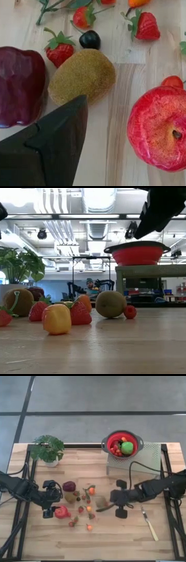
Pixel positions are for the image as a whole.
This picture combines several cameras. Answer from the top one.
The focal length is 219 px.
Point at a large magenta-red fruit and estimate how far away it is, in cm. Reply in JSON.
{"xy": [165, 129], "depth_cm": 18.4}
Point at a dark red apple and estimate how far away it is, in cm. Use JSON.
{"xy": [11, 84], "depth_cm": 20.8}
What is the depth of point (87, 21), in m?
0.27
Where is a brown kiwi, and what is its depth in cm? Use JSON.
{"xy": [83, 75], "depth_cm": 21.2}
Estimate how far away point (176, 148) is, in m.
0.18
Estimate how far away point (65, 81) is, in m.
0.21
